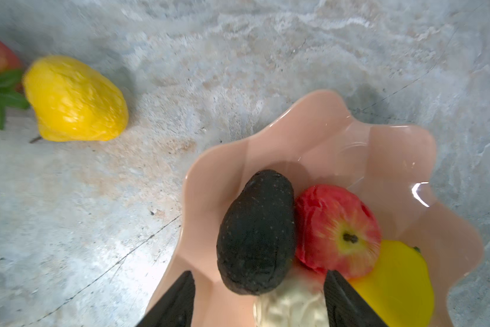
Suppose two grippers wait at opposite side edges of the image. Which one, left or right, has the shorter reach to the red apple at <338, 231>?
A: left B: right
B: right
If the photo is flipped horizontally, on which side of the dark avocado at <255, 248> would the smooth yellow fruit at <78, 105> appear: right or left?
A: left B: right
B: right
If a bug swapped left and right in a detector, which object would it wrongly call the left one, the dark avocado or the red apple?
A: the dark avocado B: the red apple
B: the red apple
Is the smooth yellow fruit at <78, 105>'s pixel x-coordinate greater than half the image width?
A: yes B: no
B: no
